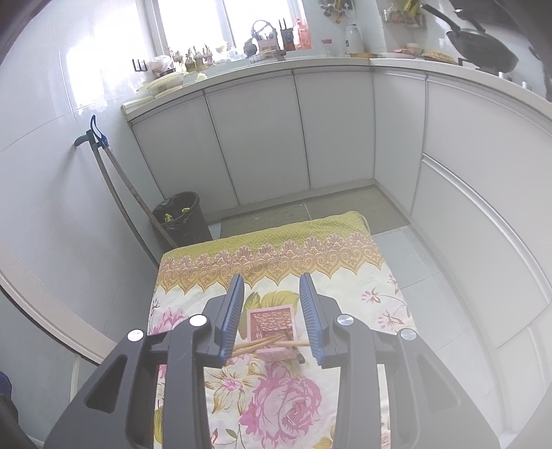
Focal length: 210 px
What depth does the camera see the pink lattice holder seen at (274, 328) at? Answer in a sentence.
The depth is 35.0 cm.

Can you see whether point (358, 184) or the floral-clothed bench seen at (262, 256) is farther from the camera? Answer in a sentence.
Point (358, 184) is deeper.

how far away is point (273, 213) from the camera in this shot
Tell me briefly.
Somewhere near 119.7 cm.

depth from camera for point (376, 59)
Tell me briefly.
About 63.8 cm.

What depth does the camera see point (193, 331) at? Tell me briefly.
7.0 cm from the camera.

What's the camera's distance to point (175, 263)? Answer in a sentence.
It's roughly 57.8 cm from the lens.

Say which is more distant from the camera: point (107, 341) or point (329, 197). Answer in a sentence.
Point (329, 197) is further away.

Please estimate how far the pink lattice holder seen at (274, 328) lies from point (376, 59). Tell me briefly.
Close to 108.3 cm.

